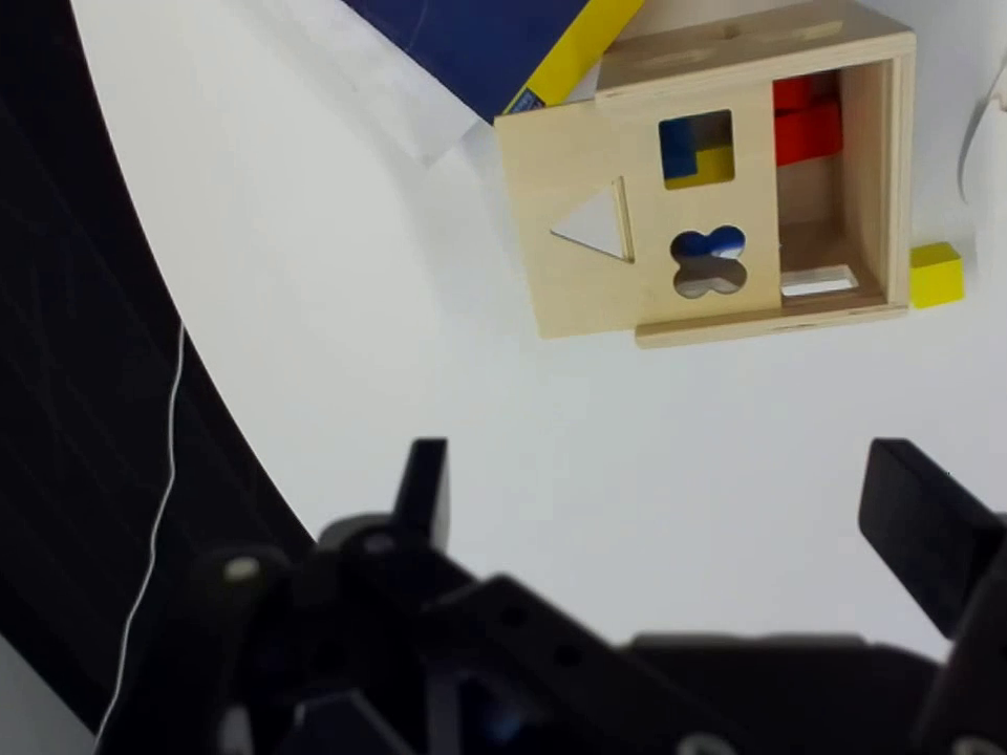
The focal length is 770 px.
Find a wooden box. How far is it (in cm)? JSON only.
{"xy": [817, 211], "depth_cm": 48.7}
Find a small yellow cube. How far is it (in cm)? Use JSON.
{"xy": [938, 265], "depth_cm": 50.9}
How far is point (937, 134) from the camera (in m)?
0.486
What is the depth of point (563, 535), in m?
0.702
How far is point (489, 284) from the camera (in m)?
0.573
